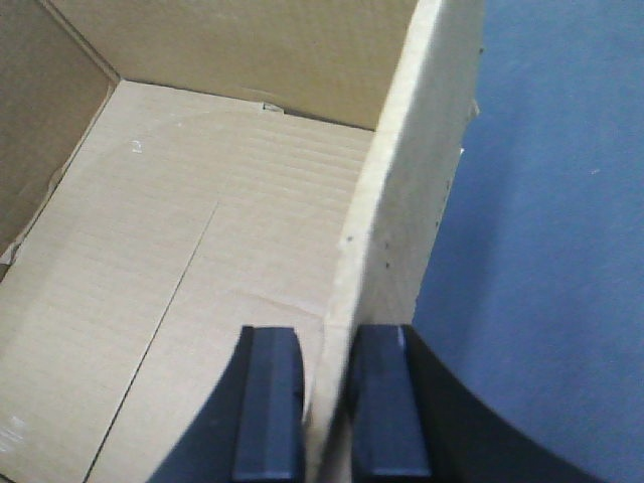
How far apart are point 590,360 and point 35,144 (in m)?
0.463

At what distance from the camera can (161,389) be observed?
0.949 ft

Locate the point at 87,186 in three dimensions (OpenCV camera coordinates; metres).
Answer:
(-0.174, -0.029, 0.375)

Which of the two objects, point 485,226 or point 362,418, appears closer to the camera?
point 362,418

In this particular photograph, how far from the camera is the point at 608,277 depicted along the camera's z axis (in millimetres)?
446

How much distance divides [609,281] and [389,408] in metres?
0.439

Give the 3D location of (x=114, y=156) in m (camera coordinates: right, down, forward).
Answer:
(-0.156, -0.052, 0.380)

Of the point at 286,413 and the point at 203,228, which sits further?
the point at 203,228

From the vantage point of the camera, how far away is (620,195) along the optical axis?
487 mm

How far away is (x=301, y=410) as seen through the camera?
0.082 metres

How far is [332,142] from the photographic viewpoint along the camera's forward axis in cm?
33.8

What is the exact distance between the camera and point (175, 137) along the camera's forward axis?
0.371 metres

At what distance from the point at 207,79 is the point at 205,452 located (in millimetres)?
328

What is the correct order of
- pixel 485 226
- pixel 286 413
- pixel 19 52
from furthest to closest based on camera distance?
pixel 485 226 → pixel 19 52 → pixel 286 413

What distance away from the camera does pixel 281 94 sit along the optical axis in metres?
0.337

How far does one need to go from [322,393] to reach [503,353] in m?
0.383

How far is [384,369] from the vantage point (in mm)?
89

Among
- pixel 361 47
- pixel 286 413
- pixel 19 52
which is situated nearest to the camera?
pixel 286 413

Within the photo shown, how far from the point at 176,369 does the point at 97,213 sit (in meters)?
0.139

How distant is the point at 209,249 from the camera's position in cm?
32.3

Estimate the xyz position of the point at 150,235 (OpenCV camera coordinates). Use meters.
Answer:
(-0.116, 0.007, 0.341)

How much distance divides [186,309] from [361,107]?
6.58 inches

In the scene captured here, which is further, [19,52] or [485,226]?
[485,226]
